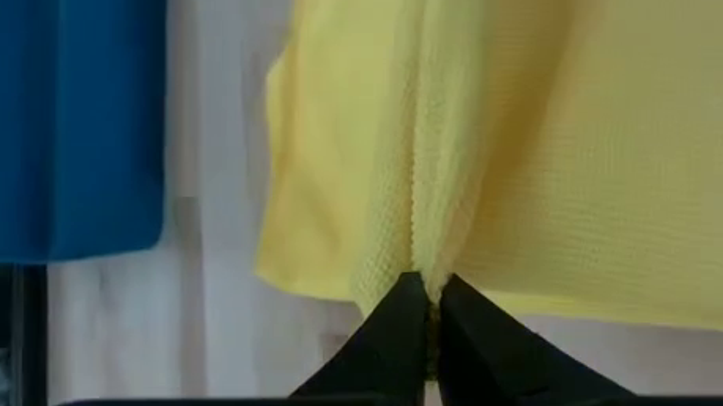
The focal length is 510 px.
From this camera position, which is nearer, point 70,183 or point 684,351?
point 684,351

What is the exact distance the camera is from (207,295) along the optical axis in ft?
1.013

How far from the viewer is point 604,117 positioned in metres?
0.156

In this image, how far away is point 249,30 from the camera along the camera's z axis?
29.0 centimetres

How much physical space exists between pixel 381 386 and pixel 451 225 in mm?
58

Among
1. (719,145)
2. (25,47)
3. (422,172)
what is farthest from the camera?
(25,47)

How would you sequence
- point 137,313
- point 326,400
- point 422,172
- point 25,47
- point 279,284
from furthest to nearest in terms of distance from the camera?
point 25,47, point 137,313, point 279,284, point 422,172, point 326,400

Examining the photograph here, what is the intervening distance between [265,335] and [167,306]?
0.095m

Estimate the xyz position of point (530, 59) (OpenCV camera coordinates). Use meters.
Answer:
(0.052, -0.045, 0.157)

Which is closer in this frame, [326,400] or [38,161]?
[326,400]

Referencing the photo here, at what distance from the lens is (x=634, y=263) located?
14.9 cm

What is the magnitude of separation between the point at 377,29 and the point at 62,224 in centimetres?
21.3

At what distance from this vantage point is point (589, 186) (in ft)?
0.503

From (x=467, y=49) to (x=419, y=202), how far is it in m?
0.041

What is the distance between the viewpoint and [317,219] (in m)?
0.239

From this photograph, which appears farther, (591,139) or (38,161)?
(38,161)

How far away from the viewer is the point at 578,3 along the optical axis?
16.1cm

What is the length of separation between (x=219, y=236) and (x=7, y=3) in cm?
30.2

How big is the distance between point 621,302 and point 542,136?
56 millimetres

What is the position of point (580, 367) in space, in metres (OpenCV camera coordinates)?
(0.028, 0.021, 0.064)

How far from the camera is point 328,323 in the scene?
0.248 meters

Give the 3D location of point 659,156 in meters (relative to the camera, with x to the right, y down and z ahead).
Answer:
(0.089, -0.014, 0.150)

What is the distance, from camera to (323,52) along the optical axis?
239 millimetres
